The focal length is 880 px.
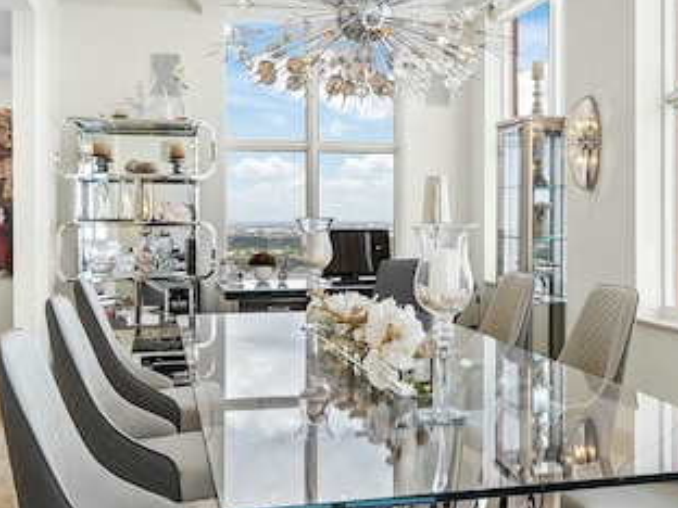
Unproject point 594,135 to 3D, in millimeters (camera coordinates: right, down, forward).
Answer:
(1379, -640, 4636)

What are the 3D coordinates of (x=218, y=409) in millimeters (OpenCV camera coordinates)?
(-303, 392, 2269)

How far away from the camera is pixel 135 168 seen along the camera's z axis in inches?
240

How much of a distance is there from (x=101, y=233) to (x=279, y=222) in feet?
4.33

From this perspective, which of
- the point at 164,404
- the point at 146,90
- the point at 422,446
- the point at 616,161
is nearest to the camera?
the point at 422,446

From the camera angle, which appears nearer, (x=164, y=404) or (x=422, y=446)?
(x=422, y=446)

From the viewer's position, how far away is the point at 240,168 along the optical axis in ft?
22.2

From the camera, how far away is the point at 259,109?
6.78 m

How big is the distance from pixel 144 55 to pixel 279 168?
1297mm

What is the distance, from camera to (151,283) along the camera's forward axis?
6203mm

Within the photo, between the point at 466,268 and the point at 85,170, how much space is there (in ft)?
13.9

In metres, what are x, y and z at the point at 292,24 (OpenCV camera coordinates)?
(-0.18, -0.90, 3.43)

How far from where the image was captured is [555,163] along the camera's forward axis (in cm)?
523

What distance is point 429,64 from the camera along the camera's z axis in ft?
12.1

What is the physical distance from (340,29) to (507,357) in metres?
1.46

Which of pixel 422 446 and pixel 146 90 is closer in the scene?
pixel 422 446

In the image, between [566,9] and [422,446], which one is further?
[566,9]

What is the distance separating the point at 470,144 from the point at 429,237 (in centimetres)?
433

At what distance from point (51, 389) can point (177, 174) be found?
419 centimetres

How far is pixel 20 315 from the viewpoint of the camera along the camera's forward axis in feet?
16.8

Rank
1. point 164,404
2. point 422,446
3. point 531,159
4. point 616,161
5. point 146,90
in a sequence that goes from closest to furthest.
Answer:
point 422,446 → point 164,404 → point 616,161 → point 531,159 → point 146,90

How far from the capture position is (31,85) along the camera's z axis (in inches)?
203

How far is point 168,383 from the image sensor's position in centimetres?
386
